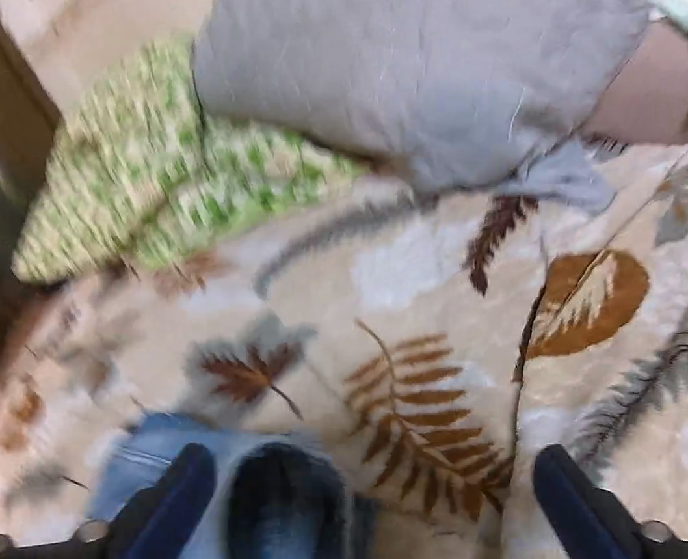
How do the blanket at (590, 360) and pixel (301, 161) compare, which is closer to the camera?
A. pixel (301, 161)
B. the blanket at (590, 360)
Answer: B. the blanket at (590, 360)
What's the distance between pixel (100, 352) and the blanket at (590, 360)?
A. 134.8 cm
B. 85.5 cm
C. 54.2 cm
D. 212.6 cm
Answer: C. 54.2 cm
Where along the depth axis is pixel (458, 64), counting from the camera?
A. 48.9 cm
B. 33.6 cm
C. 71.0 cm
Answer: B. 33.6 cm
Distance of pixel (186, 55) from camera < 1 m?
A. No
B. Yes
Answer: B. Yes
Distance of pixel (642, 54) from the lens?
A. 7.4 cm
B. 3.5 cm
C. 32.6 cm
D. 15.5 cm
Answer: C. 32.6 cm
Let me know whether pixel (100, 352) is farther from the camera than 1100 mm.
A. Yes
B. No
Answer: B. No
